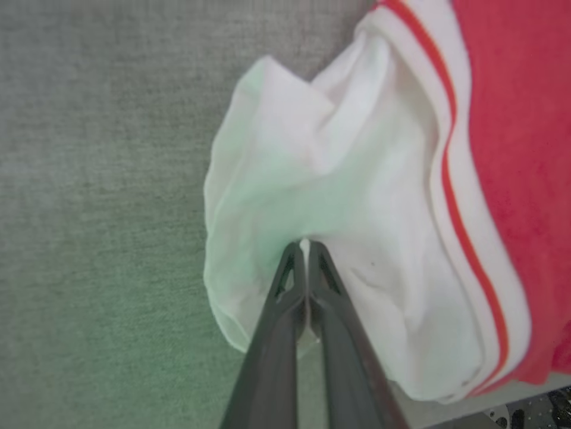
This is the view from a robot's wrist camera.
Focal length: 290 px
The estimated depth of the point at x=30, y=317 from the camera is 107 millimetres.
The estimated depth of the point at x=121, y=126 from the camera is 97 millimetres.
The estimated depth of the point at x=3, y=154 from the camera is 96 millimetres.
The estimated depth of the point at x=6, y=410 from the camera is 113 millimetres.
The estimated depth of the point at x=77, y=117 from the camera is 96 millimetres.
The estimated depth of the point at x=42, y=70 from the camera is 93 millimetres.
